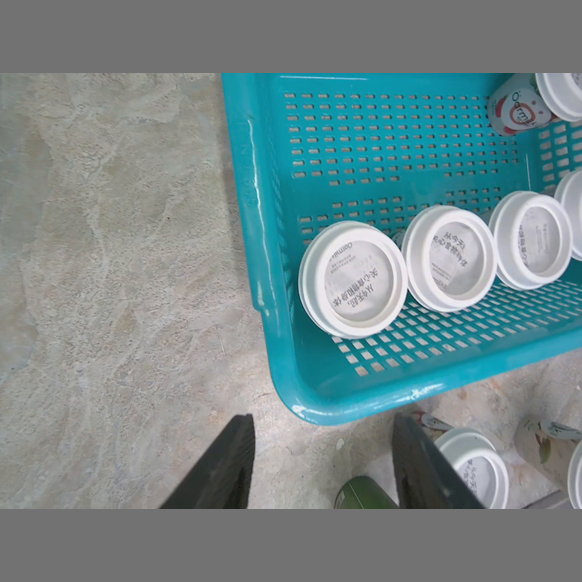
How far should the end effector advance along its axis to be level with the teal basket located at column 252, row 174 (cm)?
roughly 8 centimeters
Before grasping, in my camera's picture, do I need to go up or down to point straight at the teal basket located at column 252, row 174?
up
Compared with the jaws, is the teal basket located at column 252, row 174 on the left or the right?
left
